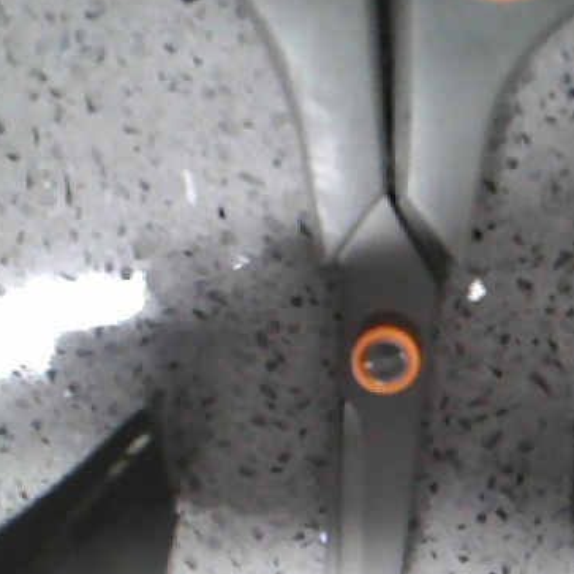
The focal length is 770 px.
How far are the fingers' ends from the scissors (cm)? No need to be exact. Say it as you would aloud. six centimetres
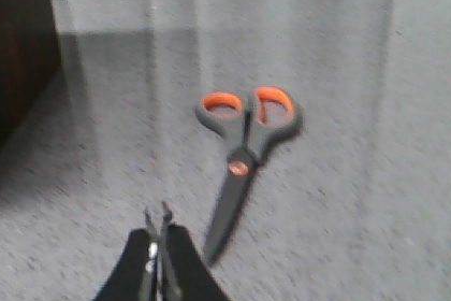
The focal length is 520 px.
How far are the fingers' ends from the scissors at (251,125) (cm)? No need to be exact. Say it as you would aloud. twenty-seven centimetres
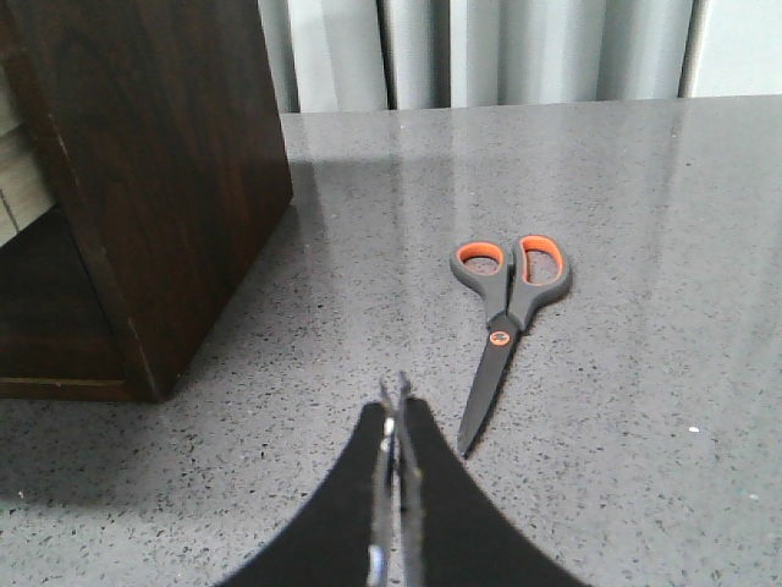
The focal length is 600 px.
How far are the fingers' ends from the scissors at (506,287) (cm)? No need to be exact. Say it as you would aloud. twenty-six centimetres
